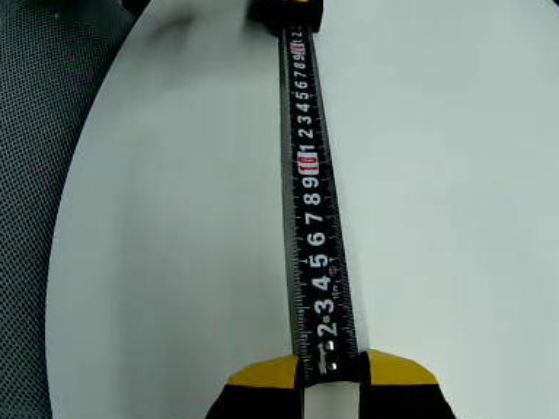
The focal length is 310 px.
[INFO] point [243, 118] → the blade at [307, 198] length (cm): 7.9
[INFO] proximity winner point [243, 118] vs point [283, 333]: point [283, 333]
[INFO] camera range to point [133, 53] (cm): 25.1
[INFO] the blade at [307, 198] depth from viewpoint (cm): 13.9
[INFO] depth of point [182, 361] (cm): 13.3
